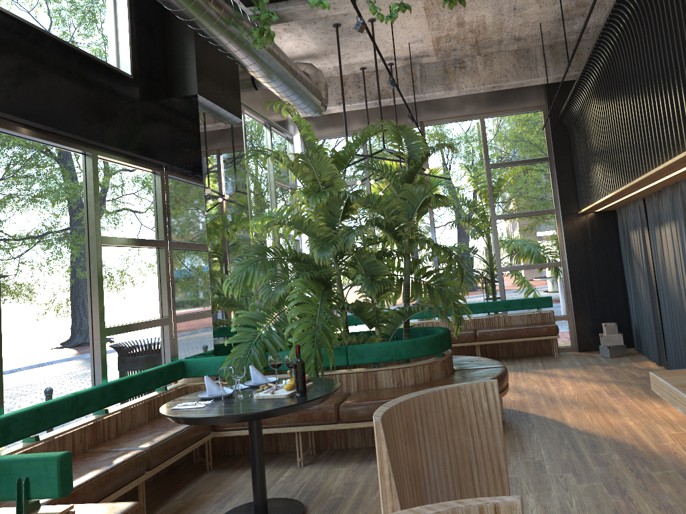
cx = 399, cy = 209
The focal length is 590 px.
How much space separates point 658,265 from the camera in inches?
267

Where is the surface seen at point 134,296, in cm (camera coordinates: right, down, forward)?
(-223, 73, 501)

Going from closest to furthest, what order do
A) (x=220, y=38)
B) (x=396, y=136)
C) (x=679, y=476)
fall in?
(x=679, y=476) → (x=220, y=38) → (x=396, y=136)

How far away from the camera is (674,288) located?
6.24 meters

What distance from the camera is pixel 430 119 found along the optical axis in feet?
31.2

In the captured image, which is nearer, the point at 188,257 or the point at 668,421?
the point at 668,421

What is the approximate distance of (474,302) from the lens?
30.3 feet

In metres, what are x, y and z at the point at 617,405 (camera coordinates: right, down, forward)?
(2.02, 1.82, 5.50)

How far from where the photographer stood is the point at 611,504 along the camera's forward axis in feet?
11.1

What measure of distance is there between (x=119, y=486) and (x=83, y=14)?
3.45 metres

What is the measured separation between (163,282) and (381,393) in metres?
2.26

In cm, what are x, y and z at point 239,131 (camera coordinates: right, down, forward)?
(-175, -85, 650)

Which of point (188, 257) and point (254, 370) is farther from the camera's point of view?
point (188, 257)

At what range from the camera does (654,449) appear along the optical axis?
13.9 feet

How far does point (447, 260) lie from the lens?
9.36 m

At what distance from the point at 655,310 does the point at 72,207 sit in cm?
629

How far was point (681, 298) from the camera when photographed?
19.9ft

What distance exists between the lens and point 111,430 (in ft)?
13.8

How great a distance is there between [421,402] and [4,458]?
194cm

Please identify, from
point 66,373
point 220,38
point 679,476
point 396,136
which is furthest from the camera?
point 396,136

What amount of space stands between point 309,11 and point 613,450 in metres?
4.57

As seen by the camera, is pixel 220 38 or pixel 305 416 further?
pixel 220 38

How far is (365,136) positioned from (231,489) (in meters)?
3.78
